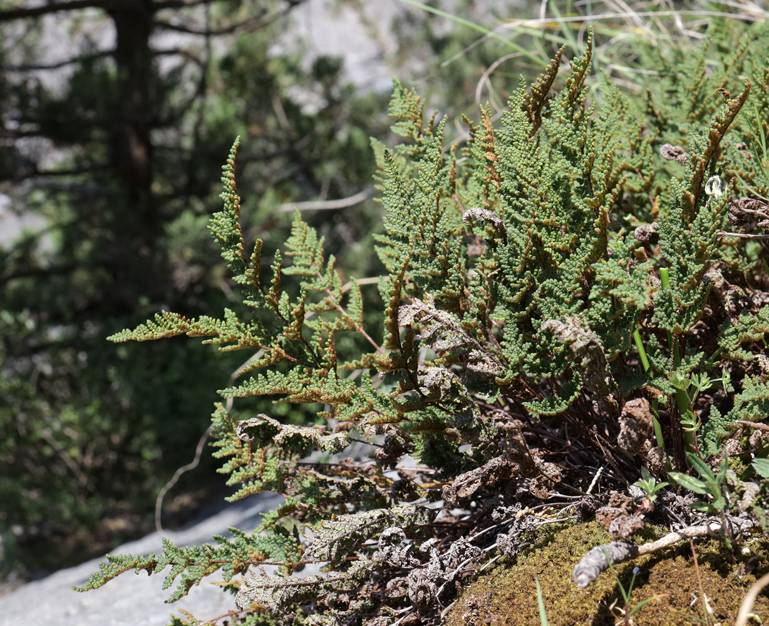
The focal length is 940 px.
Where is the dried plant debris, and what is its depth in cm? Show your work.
Position in the image: (633, 551)
Endpoints: (574, 571), (719, 523)
Size in the image = √((719 − 574)² + (571 − 523)²) = 153 px
Real size ≈ 6.0 cm
Depth = focal length × real size / size in the image = 940 × 6.0 / 153 = 36.9 cm
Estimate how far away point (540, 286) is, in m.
0.421
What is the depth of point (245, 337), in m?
0.441
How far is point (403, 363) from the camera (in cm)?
42.7
